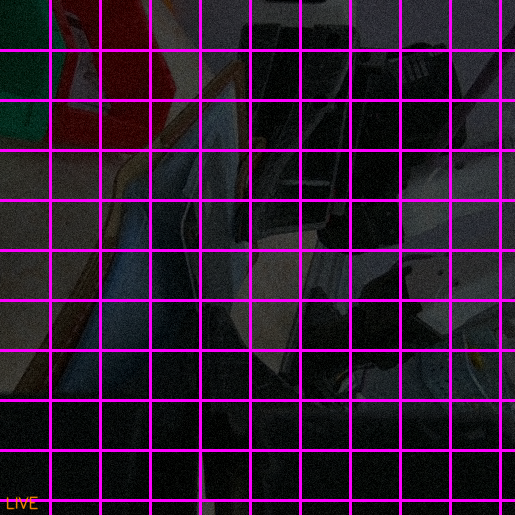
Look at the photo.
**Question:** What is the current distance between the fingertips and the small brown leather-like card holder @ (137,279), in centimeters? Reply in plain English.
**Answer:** I estimate 4.7cm.

